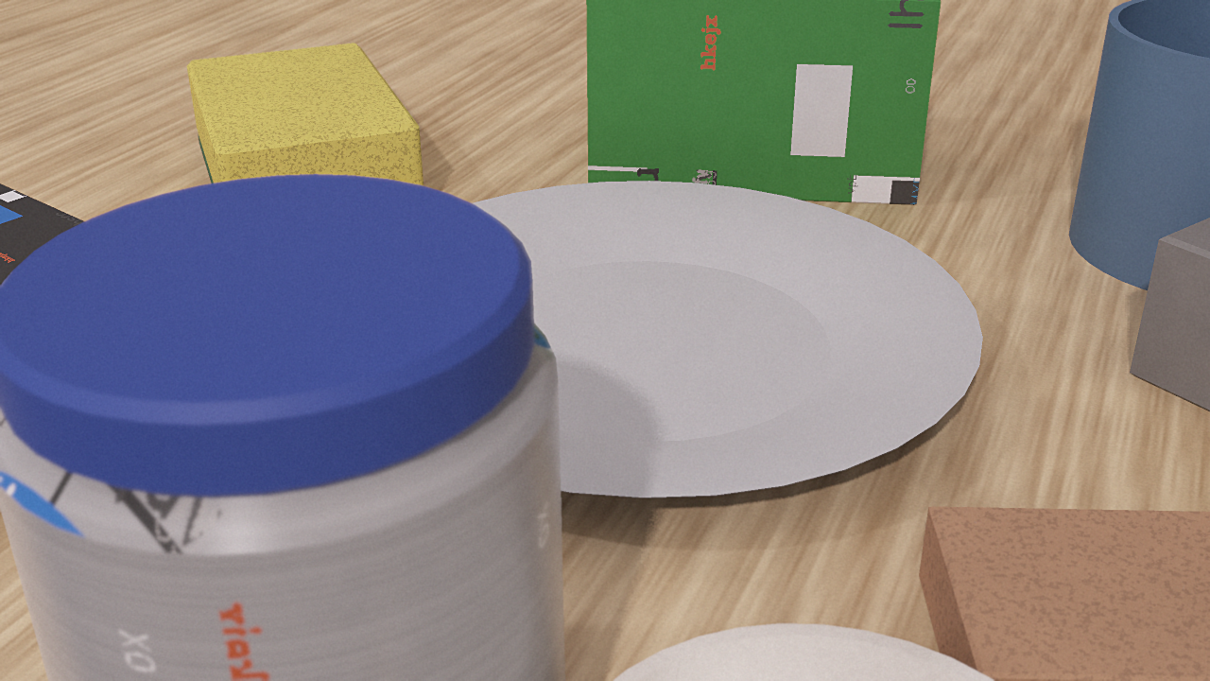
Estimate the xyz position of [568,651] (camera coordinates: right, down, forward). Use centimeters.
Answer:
(-0.8, 6.7, 28.6)

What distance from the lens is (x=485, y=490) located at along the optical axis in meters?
0.189

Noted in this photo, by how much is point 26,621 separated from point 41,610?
0.113 m

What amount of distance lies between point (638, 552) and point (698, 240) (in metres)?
0.162

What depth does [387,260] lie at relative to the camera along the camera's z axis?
204mm

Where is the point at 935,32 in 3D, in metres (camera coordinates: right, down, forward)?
(0.117, -0.109, 0.466)

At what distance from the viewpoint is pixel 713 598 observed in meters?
0.302

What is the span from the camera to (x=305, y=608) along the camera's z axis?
0.179 metres

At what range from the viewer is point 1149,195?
1.391ft

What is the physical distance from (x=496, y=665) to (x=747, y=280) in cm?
24.8

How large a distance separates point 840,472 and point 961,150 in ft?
0.814

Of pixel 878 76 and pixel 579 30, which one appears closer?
pixel 878 76

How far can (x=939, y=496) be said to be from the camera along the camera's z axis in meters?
0.336

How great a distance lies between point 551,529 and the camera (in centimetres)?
21.4

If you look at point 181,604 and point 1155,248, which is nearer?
point 181,604

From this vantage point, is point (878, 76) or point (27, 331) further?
point (878, 76)

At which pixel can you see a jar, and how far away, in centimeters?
[284,440], 17.0 centimeters

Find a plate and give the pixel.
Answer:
(733, 335)

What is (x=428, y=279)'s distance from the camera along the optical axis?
0.652 feet
